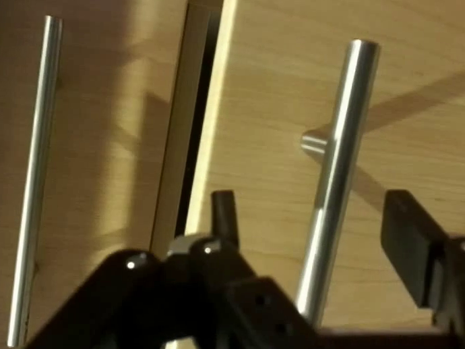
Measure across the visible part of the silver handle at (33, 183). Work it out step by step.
Real size ≈ 20.6 cm
Edges: (14, 347), (54, 17)
Size in pixels = √((54 - 14)² + (347 - 17)²) = 332 px
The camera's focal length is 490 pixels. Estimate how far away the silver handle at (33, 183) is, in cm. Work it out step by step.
Depth = focal length · real size / size in pixels = 490 · 20.6 / 332 = 30.4 cm
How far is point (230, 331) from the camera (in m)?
0.096
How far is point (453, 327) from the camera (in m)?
0.096
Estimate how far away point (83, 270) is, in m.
0.349
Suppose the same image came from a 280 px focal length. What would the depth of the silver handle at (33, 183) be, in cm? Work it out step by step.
Depth = focal length · real size / size in pixels = 280 · 20.6 / 332 = 17.4 cm
